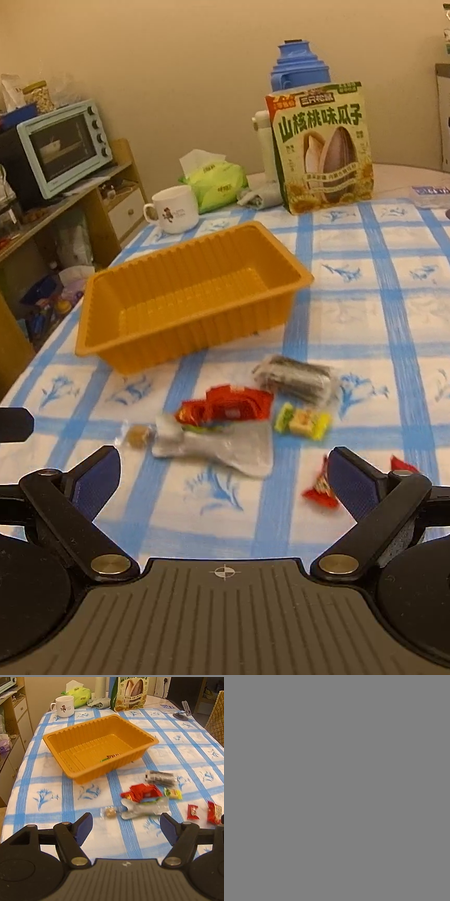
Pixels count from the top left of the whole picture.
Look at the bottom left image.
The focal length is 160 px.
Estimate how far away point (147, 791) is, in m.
0.36
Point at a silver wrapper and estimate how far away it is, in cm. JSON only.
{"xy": [145, 809], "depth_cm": 32.8}
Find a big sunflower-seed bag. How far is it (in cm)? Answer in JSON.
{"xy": [132, 687], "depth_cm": 65.7}
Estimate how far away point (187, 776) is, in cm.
44.4
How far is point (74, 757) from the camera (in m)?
0.45
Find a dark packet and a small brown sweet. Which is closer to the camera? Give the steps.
Dark packet: at (160, 777), depth ≈ 39.7 cm
Small brown sweet: at (110, 812), depth ≈ 32.6 cm
Compare the depths: 32.6 < 39.7
Answer: small brown sweet
